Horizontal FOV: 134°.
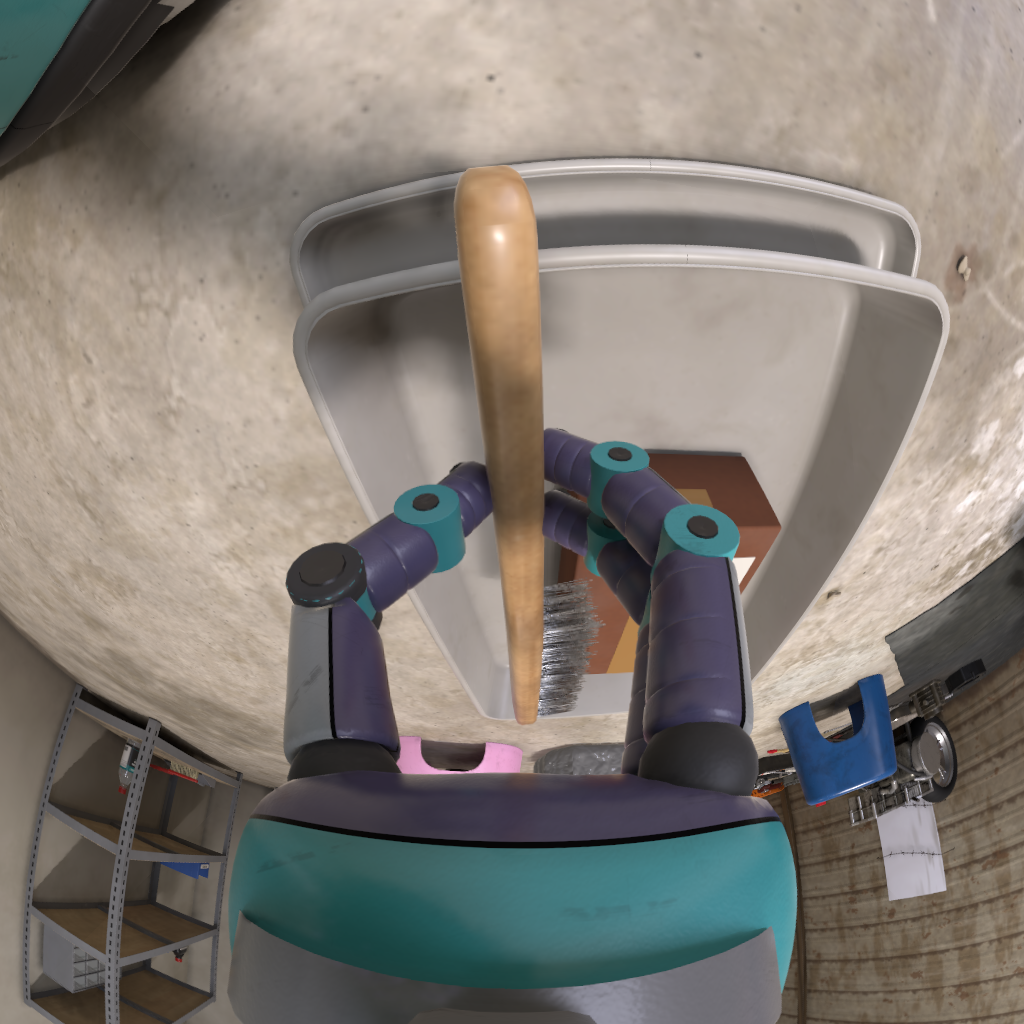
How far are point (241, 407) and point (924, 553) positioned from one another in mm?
639

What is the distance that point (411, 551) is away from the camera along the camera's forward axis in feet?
0.296

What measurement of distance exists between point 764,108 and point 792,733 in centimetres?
93.1

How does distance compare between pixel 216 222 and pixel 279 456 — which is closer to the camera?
pixel 216 222

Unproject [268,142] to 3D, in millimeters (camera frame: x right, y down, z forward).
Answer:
(-108, -164, 123)

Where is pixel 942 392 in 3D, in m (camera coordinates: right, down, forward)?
(0.309, -0.086, 0.195)

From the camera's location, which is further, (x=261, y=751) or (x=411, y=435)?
(x=261, y=751)

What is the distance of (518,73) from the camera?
0.363ft

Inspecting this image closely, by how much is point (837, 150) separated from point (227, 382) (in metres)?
0.350

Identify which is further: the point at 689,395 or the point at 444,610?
the point at 444,610

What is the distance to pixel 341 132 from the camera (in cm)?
12.5

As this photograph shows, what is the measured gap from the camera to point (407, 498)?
0.100 meters

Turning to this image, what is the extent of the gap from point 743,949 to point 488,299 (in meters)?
0.090

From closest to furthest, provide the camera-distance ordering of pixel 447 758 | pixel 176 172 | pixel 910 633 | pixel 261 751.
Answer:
pixel 176 172 < pixel 910 633 < pixel 447 758 < pixel 261 751

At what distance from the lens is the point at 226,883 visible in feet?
5.572

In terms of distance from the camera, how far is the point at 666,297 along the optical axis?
0.178m

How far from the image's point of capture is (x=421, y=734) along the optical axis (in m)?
0.698

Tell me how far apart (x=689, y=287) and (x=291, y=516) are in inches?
11.62

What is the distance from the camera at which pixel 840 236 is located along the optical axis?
5.63 inches

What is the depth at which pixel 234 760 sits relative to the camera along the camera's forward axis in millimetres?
1436

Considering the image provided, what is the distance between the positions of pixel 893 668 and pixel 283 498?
102.8 centimetres

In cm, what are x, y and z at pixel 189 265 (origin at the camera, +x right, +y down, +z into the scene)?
(-17.0, -13.0, 15.9)

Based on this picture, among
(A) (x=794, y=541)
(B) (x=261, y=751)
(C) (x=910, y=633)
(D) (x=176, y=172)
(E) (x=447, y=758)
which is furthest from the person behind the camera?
(B) (x=261, y=751)
